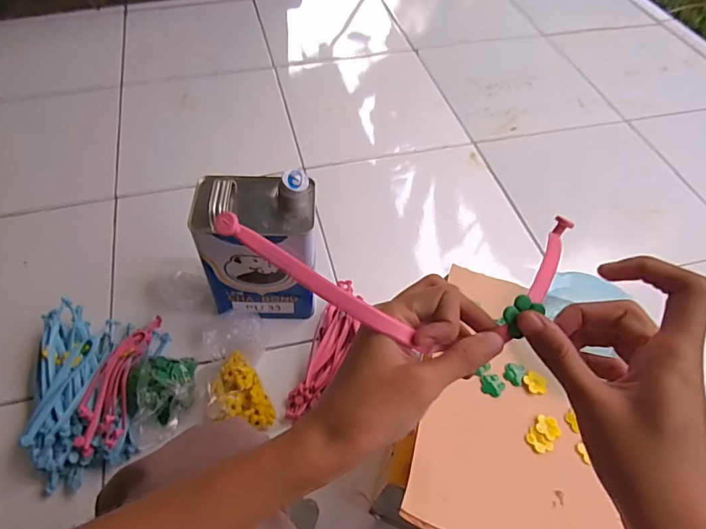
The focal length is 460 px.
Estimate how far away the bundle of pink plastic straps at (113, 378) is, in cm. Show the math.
Opposite edges: (159, 316), (82, 457)
Actual size ≈ 24.2 cm
Apparent size = sqrt((159 - 82)^2 + (457 - 316)^2) = 161 px
Distance = focal length * actual size / apparent size = 460 * 24.2 / 161 = 69.1 cm
